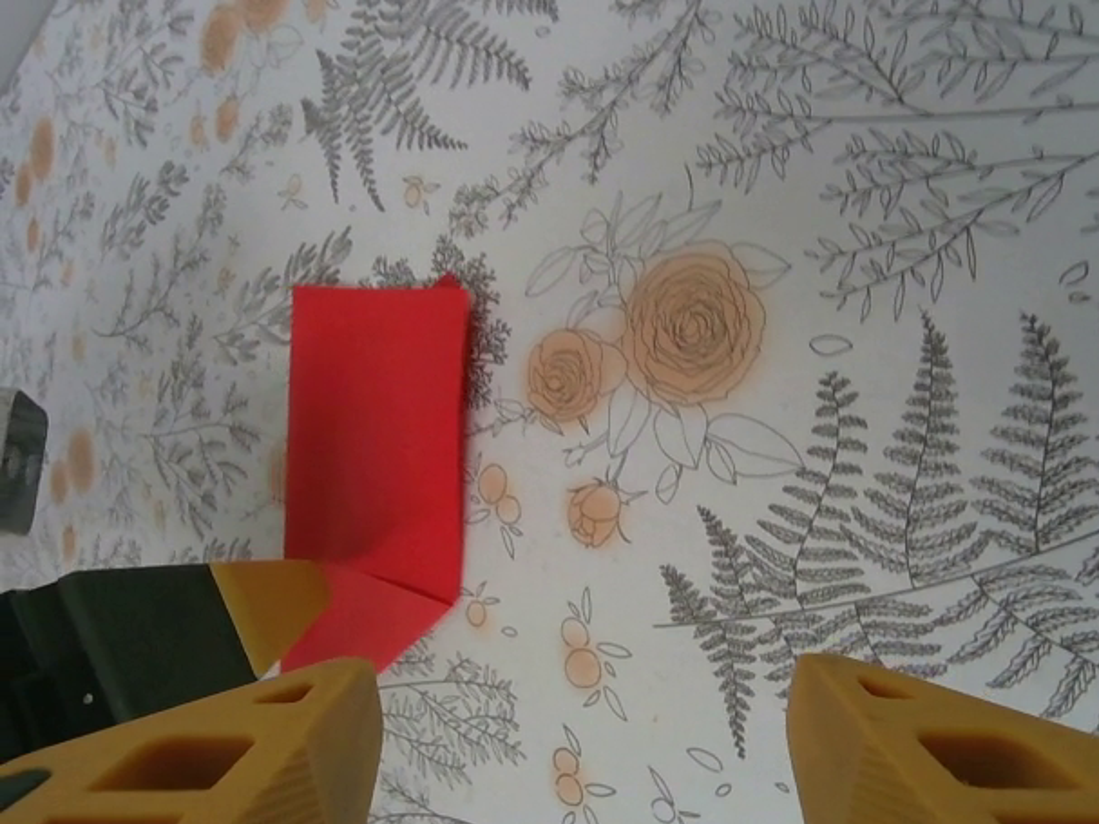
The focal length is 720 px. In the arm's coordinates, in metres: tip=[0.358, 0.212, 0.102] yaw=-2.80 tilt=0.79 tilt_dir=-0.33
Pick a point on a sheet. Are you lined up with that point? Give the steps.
Sheet: at (372, 444)
Where the gripper would land if it went straight down: (822, 583)
Gap right in the image ~ -0.156 m
Gap up in the image ~ 0.031 m
Image right, in the arm's axes = (cos(yaw), sin(yaw)) = (cos(-2.80), sin(-2.80)) = (-0.942, -0.335)
Image up, in the arm's axes = (-sin(yaw), cos(yaw)) = (0.335, -0.942)
Move = gap right * image right + gap up * image up = -0.156 * (-0.942, -0.335) + 0.031 * (0.335, -0.942) = (0.157, 0.023) m
New position = tip + move = (0.358, 0.212) + (0.157, 0.023) = (0.515, 0.235) m
Length of the move = sqrt(0.157**2 + 0.023**2) = 0.159 m
Lined up (within 0.02 m)? 0.159 >= 0.02, so no
